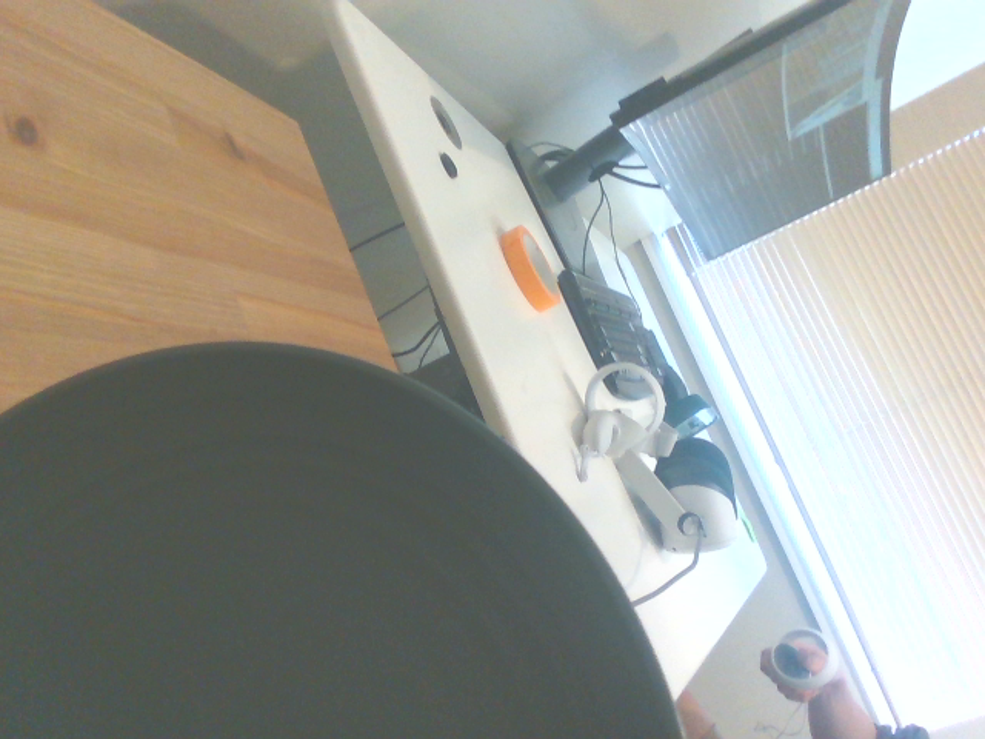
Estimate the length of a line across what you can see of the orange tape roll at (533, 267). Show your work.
Actual span ≈ 10.6 cm
Opposite edges: (510, 230), (549, 308)
Apparent span = √((549 − 510)² + (308 − 230)²) = 87 px
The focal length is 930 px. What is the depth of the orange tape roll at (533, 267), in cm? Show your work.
Distance from the camera = focal length × actual span ÷ apparent span = 930 × 10.6 ÷ 87 = 113.3 cm
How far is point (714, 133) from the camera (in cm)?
134.8
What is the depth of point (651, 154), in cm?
131.9
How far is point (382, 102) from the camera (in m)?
0.927
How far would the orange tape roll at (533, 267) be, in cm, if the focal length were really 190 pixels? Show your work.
Distance from the camera = focal length × actual span ÷ apparent span = 190 × 10.6 ÷ 87 = 23.1 cm
